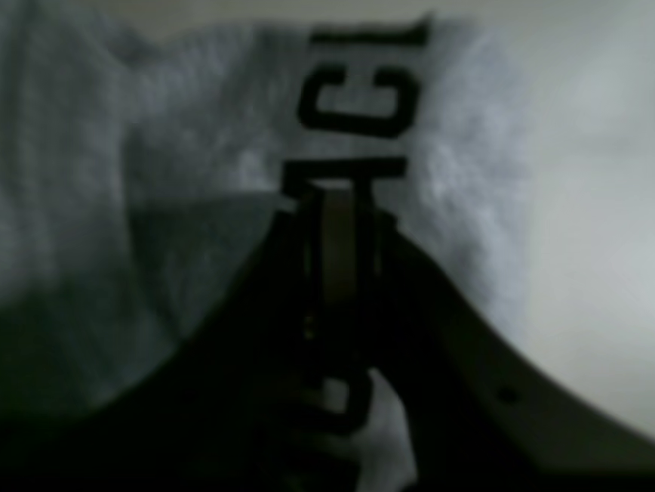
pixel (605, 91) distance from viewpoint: 14.1 cm
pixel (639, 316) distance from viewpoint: 13.9 cm
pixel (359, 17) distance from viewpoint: 14.7 cm
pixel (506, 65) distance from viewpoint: 14.2 cm
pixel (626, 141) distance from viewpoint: 14.0 cm
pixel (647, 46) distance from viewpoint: 14.1 cm
